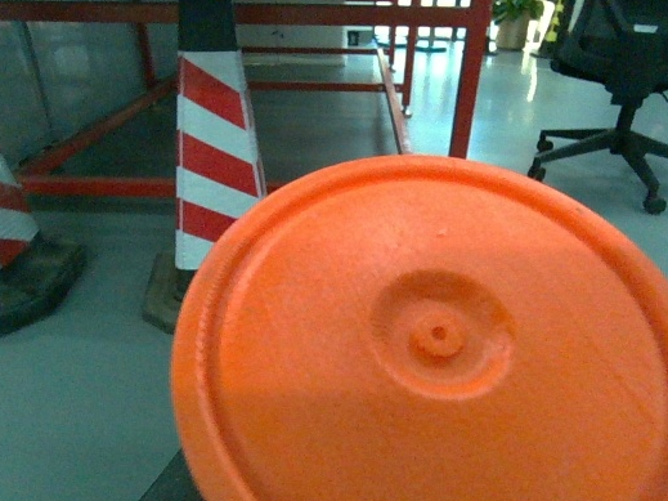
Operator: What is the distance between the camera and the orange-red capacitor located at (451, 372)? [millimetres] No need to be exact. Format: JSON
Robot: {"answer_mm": 70}
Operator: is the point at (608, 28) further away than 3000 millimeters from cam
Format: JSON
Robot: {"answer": false}
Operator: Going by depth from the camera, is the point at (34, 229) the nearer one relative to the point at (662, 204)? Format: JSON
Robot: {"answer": true}
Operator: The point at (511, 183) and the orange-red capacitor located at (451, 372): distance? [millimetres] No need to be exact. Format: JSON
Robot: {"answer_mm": 26}
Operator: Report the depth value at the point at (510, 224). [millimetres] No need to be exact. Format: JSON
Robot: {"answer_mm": 69}
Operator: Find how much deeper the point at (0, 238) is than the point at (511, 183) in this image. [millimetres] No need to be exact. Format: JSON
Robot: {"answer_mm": 986}
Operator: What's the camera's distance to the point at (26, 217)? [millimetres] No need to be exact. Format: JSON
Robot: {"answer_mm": 1146}
